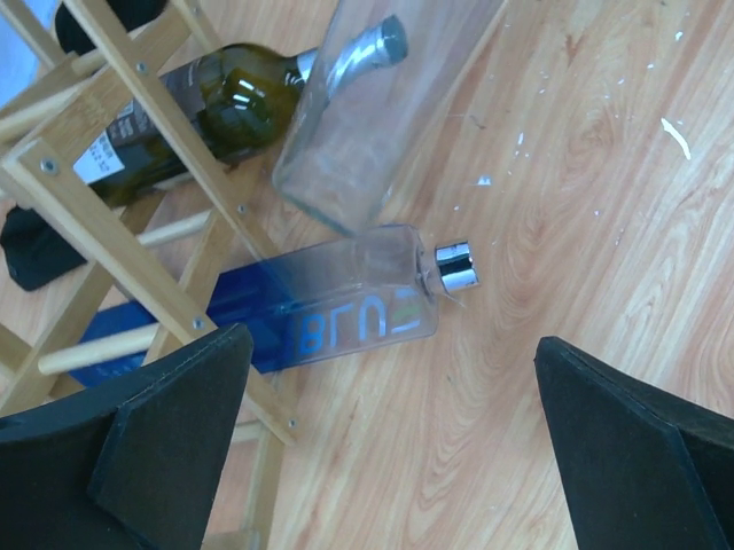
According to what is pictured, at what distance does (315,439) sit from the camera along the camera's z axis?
42.3cm

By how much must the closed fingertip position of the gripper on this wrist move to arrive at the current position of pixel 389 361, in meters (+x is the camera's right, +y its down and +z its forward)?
(0.011, 0.050, 0.253)

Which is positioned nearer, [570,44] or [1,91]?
[570,44]

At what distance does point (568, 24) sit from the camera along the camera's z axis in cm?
35.7

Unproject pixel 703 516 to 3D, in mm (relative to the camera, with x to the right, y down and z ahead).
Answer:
(46, 33, 65)

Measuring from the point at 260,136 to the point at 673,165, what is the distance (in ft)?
0.945

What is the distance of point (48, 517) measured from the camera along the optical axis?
68 millimetres

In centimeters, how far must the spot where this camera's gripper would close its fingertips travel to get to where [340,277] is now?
17.8

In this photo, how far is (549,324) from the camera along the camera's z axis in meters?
0.360

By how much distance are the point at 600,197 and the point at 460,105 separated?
0.127 m

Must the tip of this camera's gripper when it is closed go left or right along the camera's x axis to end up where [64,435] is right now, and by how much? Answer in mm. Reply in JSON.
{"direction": "left", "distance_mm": 50}

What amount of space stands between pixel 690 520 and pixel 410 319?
25.6 centimetres

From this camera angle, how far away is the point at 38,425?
0.077 meters

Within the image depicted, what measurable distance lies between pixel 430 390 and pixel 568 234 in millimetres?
159

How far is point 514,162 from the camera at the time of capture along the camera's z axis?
0.370 meters

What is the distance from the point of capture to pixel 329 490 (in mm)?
419

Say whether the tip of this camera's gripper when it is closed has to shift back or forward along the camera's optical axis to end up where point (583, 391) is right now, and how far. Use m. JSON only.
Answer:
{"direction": "back", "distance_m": 0.041}

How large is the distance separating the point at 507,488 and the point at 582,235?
0.199 metres

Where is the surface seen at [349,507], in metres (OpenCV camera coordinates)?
(-0.015, 0.195, 0.413)

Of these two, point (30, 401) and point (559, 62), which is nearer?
point (30, 401)

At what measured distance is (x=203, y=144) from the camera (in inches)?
12.82

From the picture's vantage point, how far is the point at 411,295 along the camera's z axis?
0.984 ft

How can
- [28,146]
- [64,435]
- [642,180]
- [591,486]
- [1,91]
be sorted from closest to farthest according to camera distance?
[64,435]
[591,486]
[28,146]
[642,180]
[1,91]

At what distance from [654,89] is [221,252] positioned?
1.051ft

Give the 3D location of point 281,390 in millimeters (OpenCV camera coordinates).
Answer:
(-67, 92, 397)

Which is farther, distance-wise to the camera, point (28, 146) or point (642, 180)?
point (642, 180)

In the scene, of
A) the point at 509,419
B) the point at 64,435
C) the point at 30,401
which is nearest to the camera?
the point at 64,435
